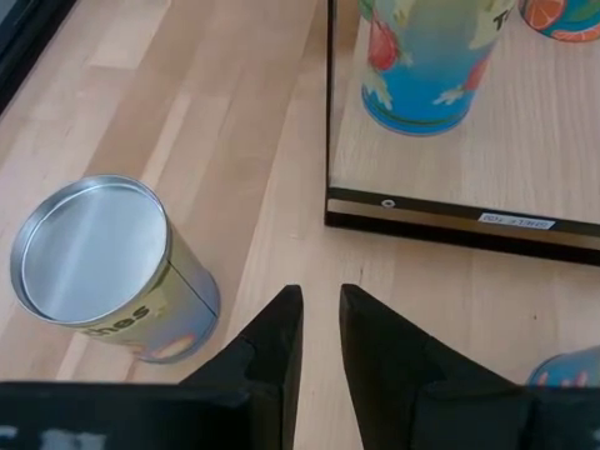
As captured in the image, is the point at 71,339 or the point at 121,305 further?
the point at 71,339

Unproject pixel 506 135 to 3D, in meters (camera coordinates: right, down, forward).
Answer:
(0.122, -0.053, 0.245)

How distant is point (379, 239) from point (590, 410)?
23.2 cm

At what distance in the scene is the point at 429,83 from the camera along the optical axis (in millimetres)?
211

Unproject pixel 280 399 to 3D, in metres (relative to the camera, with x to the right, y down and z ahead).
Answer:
(-0.003, 0.025, 0.057)

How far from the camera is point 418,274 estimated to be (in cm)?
25.4

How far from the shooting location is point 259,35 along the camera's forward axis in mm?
360

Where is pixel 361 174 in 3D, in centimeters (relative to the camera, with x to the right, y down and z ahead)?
(3.5, -2.9, 23.4)

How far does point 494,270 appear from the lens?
25.5 cm

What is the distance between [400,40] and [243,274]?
0.523ft

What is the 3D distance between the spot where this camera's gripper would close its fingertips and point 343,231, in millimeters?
162

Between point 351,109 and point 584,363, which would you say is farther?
point 351,109

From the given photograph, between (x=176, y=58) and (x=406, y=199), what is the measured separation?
0.247 metres

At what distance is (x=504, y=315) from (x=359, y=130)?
0.139 metres

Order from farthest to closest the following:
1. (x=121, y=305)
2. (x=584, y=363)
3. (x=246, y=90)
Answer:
(x=246, y=90) → (x=584, y=363) → (x=121, y=305)

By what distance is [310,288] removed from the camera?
0.827ft

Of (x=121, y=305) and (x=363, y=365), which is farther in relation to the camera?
(x=121, y=305)

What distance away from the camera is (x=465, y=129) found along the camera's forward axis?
0.813 feet

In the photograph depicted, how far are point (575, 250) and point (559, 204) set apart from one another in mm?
42

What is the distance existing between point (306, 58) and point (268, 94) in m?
0.051

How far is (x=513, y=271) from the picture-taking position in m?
0.254

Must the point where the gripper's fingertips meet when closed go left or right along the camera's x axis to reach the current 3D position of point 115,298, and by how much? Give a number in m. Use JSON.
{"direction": "left", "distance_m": 0.078}

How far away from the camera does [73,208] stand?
0.570 ft

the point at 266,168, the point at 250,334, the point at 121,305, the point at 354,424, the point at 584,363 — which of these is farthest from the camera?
the point at 266,168

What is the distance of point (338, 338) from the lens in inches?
9.37

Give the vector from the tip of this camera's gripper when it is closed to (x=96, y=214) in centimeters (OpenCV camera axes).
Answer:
(-9.4, -2.5, 6.3)

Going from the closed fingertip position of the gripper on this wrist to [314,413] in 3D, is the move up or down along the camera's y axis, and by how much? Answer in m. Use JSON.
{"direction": "down", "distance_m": 0.082}
